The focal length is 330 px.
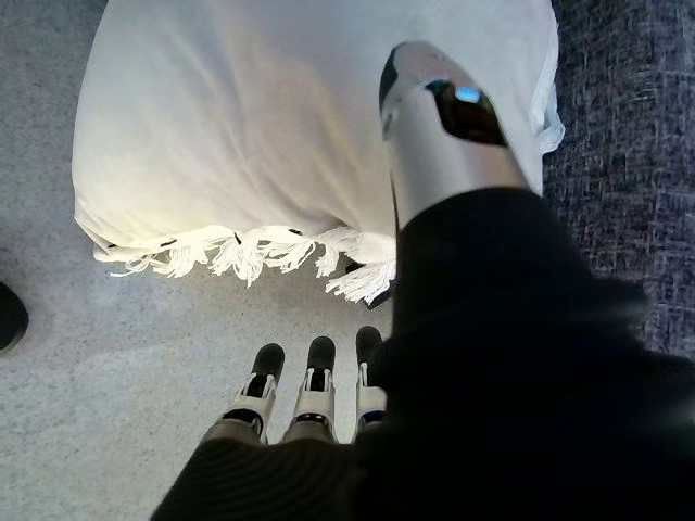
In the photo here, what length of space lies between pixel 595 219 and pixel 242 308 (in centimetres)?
32.5

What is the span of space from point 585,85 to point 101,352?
40.0 centimetres

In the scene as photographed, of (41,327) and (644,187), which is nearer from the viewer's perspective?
(644,187)

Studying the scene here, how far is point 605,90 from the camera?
6.39 inches

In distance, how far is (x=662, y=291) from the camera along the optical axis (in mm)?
136

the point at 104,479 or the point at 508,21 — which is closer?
the point at 508,21

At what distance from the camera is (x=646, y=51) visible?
152mm

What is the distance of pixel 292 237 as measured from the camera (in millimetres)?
197

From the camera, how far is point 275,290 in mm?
401

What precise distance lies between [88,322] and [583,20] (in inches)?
16.27

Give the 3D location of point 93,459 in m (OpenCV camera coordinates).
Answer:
(-0.212, 0.169, 0.288)

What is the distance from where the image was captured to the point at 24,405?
10.59 inches

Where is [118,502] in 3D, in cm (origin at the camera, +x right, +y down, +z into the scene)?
(-19.4, 21.0, 29.3)

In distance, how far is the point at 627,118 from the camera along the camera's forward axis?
0.15m

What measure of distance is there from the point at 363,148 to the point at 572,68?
13.7 centimetres

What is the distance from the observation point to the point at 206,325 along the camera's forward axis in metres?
0.35

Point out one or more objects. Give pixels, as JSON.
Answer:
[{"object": "cushion", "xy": [272, 119]}]

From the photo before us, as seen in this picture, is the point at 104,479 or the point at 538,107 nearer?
the point at 538,107
